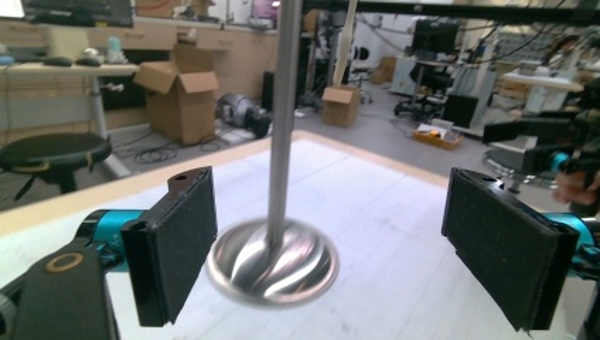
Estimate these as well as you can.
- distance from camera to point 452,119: 3.37m.
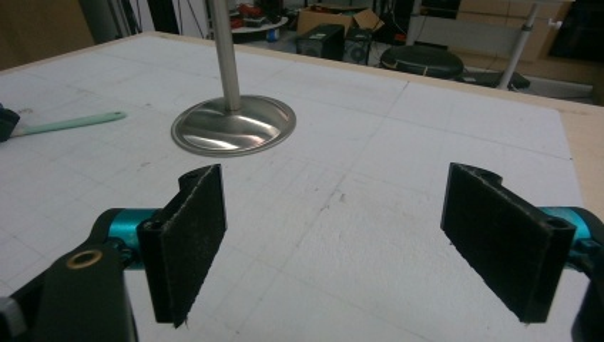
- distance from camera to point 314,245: 0.23m.
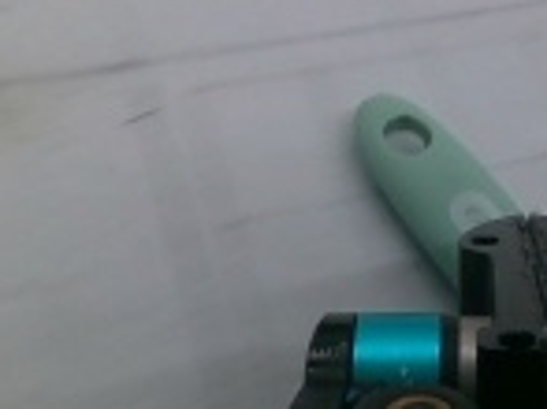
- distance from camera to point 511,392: 0.07m.
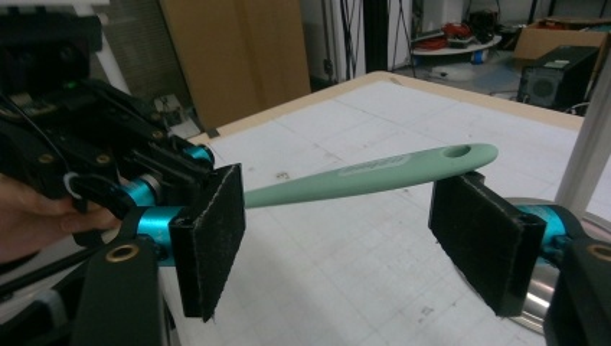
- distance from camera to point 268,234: 0.32m.
